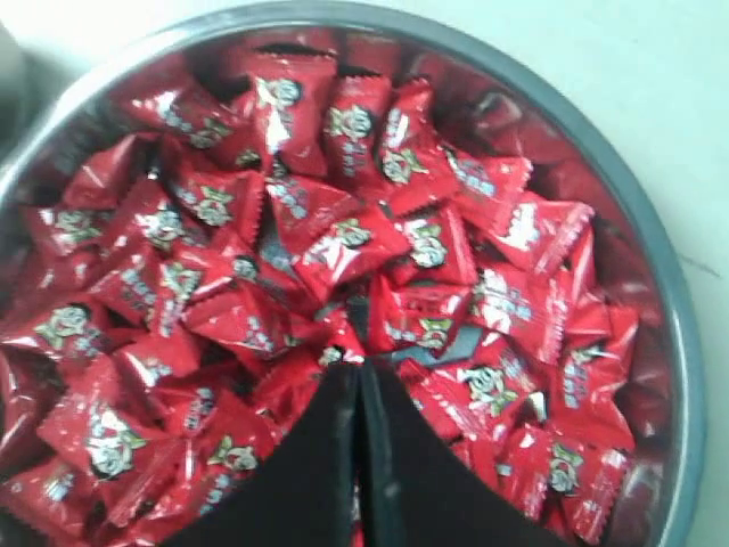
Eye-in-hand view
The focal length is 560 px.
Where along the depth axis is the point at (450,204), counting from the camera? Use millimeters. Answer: 195 mm.
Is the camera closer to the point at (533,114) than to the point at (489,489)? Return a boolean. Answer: False
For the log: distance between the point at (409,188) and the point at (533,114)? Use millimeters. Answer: 48 mm.
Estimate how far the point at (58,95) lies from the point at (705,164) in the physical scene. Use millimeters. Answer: 247 mm.
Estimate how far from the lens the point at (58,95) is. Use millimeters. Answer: 224 mm.
